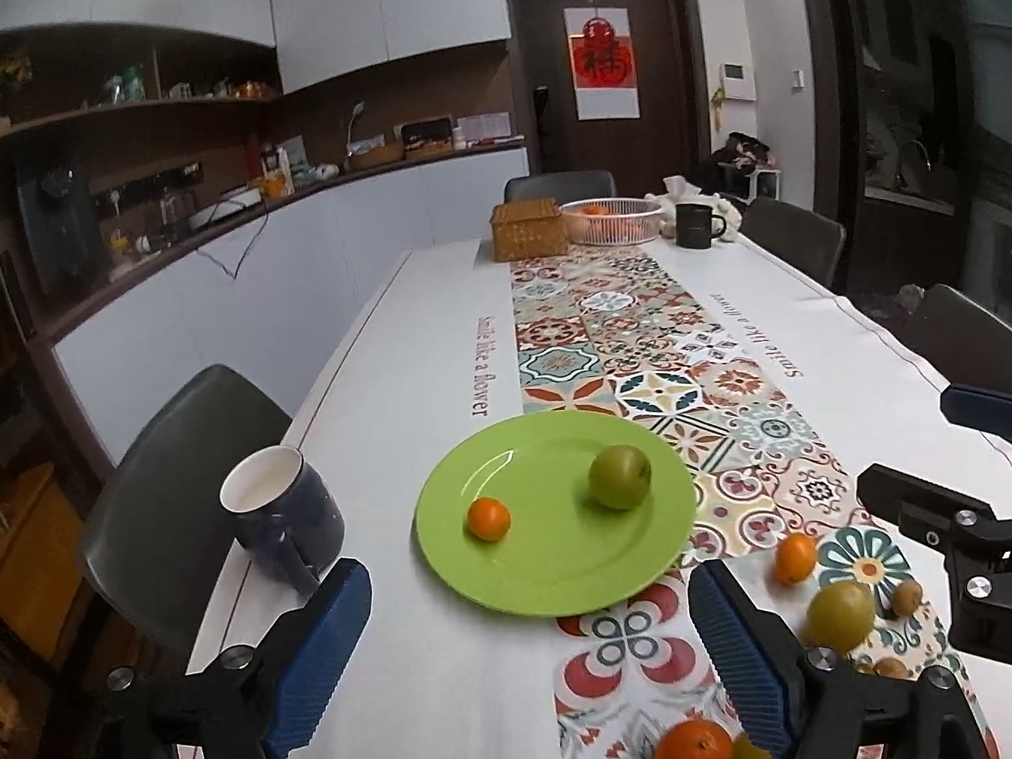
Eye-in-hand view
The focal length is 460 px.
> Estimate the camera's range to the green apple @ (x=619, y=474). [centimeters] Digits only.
33.1
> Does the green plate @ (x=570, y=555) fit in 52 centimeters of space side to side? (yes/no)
Yes.
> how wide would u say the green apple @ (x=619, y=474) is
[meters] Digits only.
0.046
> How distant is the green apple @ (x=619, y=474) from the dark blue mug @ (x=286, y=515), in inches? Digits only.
9.7
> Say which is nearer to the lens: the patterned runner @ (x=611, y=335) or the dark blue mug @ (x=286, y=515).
dark blue mug
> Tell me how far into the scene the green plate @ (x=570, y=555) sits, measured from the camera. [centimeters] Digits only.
32.7
